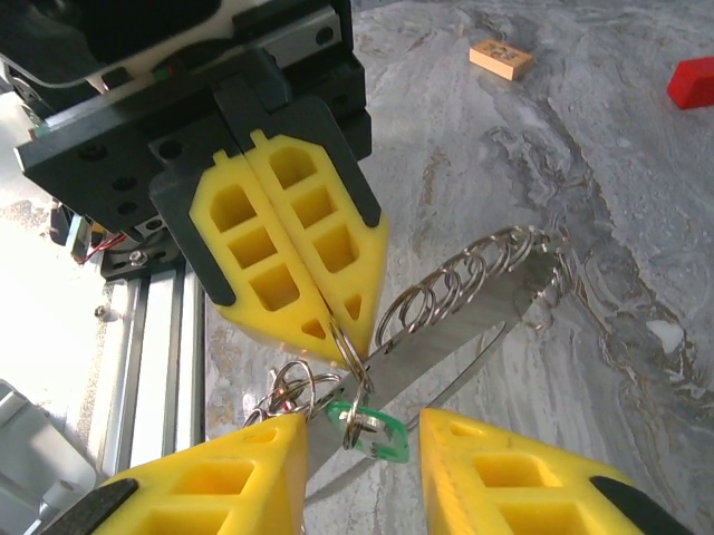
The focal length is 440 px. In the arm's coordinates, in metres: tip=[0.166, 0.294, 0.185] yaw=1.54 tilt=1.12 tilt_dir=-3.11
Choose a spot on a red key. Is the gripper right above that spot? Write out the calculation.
Red key: pixel (690, 89)
Going straight down, the gripper lands at: (371, 453)
Offset right in the image ≈ 0.265 m
Offset up in the image ≈ 0.310 m
Image right, in the arm's axes = (cos(yaw), sin(yaw)) = (cos(1.54), sin(1.54)) = (0.031, 1.000)
Image up, in the arm's axes = (-sin(yaw), cos(yaw)) = (-1.000, 0.031)
Move = offset right × image right + offset up × image up = 0.265 × (0.031, 1.000) + 0.310 × (-1.000, 0.031) = (-0.302, 0.275) m
Goal = tip + move = (0.166, 0.294) + (-0.302, 0.275) = (-0.136, 0.569) m
Distance to move = √((-0.302)² + 0.275²) = 0.408 m
Lined up (within 0.02 m)? 0.408 ≥ 0.02, so no
